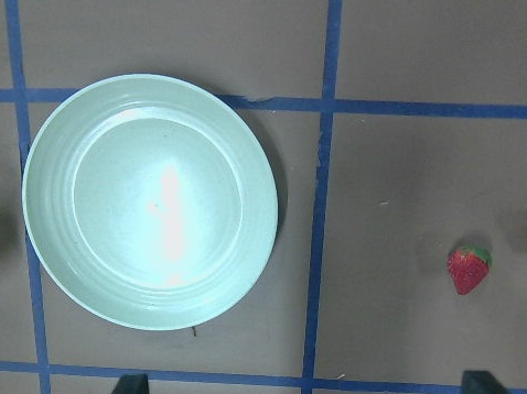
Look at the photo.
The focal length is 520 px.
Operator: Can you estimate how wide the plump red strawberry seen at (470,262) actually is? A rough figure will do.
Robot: 4 centimetres
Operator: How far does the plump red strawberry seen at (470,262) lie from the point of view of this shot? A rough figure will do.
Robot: 40 centimetres
